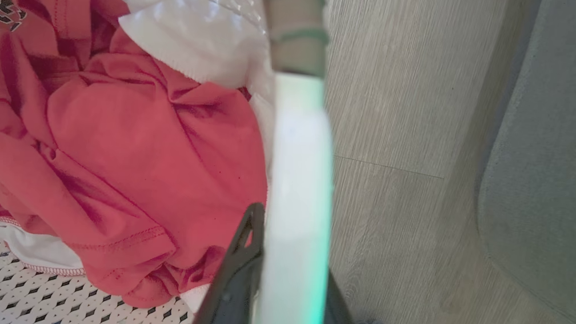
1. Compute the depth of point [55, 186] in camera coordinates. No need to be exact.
Around 14cm.
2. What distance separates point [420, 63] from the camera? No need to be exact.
Around 39cm.
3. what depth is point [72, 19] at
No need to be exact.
Around 16cm.
